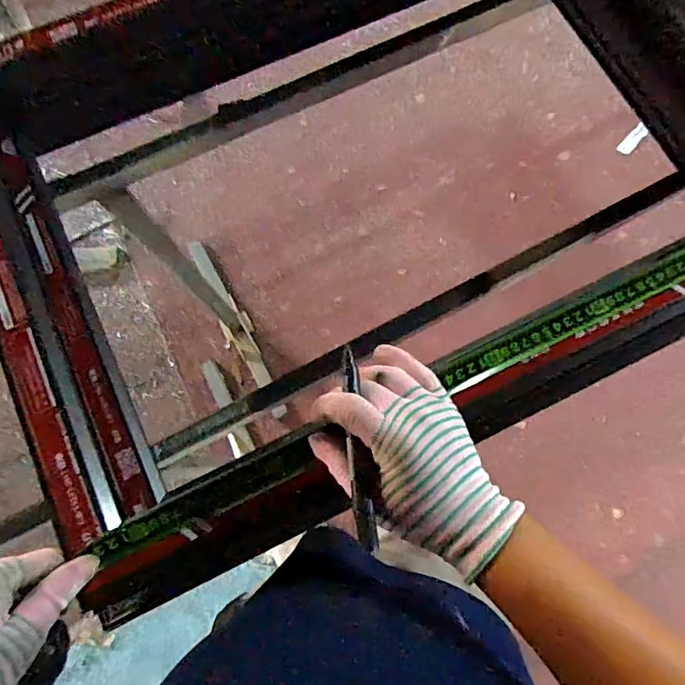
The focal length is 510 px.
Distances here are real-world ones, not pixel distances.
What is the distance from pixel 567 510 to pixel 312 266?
100.3cm

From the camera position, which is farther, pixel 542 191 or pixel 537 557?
pixel 542 191

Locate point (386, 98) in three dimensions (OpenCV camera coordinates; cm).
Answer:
(14.8, -81.5, 170.3)

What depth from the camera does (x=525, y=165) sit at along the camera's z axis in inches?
64.20

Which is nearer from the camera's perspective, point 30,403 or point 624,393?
point 30,403

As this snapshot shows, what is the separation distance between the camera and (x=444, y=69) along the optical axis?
67.86 inches

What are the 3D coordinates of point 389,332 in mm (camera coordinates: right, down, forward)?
(54, -11, 592)

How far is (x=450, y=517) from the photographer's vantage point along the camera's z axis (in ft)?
1.078

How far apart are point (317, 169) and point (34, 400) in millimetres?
1447

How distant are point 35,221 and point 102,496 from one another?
1.019ft

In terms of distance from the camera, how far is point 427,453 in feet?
1.098

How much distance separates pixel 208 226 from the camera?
1.574 m

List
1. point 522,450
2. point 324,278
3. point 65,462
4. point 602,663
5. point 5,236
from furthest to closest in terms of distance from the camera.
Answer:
point 324,278 → point 522,450 → point 5,236 → point 65,462 → point 602,663

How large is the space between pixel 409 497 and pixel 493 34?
187.3 centimetres

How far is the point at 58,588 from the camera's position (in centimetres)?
34.8

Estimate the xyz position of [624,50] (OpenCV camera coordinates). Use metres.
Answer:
(0.355, -0.368, 0.642)

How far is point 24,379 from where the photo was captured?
0.404 m

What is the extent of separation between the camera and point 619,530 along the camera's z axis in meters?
1.382

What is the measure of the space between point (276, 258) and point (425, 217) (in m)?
0.484

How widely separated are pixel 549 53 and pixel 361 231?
935 millimetres

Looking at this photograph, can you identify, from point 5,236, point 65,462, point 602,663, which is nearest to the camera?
point 602,663

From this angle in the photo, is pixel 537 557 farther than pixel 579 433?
No

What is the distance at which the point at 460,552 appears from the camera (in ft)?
1.075
